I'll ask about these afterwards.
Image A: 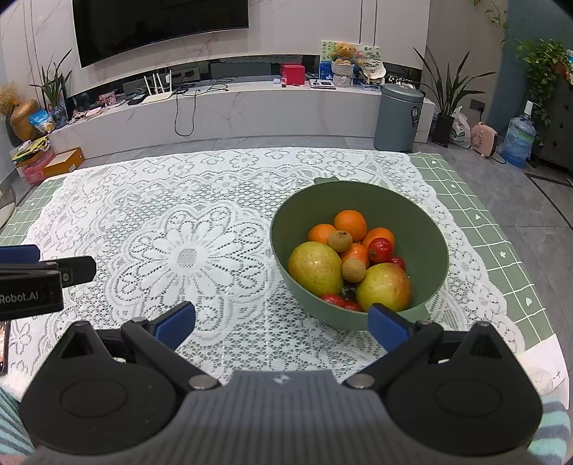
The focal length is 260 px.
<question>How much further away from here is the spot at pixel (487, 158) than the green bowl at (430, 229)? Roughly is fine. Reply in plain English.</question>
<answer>Something like 1249 mm.</answer>
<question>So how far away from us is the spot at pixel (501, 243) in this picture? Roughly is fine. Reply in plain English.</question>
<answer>Its depth is about 365 mm.</answer>
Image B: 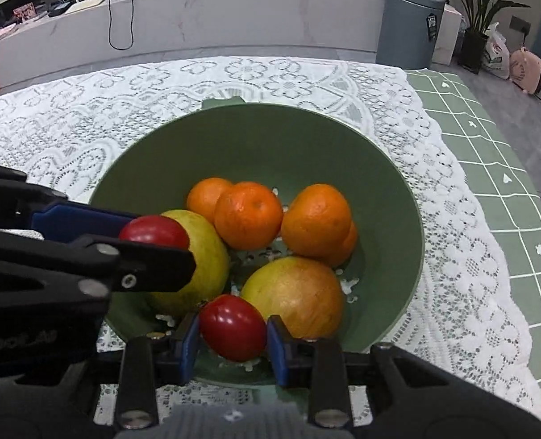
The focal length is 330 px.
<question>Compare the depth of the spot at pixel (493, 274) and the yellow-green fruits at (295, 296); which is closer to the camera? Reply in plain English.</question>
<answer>Looks like the yellow-green fruits at (295, 296).</answer>
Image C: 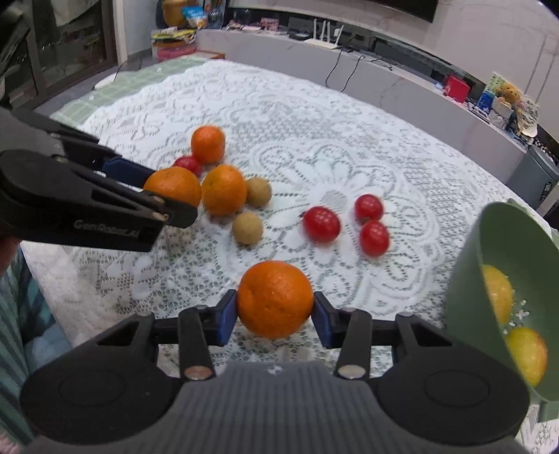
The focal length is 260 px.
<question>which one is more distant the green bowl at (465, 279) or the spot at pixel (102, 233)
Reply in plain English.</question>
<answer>It's the green bowl at (465, 279).</answer>
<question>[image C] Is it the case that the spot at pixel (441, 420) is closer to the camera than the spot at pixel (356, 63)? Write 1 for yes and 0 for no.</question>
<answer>1</answer>
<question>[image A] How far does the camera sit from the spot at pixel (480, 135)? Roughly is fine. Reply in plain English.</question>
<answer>Maybe 1508 mm.</answer>
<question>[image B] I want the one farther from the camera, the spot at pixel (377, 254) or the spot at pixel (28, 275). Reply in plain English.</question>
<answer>It would be the spot at pixel (377, 254).</answer>
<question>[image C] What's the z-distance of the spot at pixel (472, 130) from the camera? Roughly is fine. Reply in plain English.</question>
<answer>It's roughly 1058 mm from the lens.</answer>
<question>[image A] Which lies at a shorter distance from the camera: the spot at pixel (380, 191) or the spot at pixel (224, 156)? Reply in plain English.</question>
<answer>The spot at pixel (380, 191).</answer>
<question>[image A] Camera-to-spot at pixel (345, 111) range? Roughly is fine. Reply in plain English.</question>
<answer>Close to 1465 mm.</answer>
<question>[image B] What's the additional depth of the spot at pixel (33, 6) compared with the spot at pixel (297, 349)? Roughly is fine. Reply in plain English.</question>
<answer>My estimate is 1165 mm.</answer>
